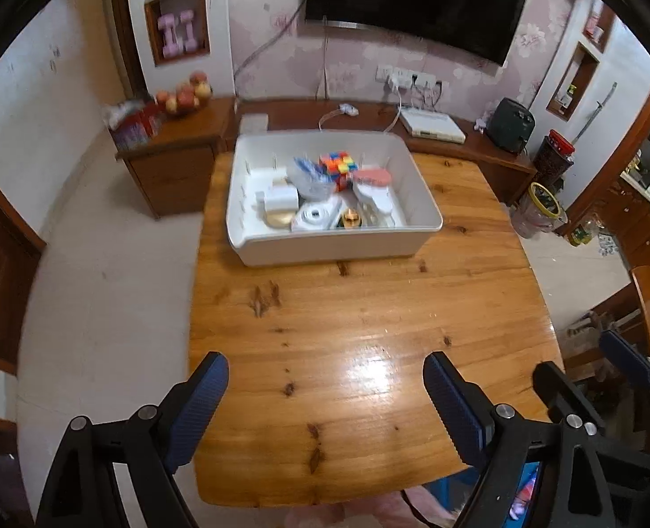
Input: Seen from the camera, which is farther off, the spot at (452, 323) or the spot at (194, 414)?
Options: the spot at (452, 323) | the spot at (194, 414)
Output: the spot at (452, 323)
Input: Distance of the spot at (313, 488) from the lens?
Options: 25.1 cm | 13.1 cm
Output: 25.1 cm
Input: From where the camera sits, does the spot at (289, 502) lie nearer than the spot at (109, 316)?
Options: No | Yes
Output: Yes
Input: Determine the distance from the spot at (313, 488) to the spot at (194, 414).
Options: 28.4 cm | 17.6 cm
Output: 28.4 cm
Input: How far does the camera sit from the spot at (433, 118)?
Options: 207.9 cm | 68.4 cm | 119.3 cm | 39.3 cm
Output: 119.3 cm
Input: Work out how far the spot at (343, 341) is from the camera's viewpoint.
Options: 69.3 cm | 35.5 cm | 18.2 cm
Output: 35.5 cm
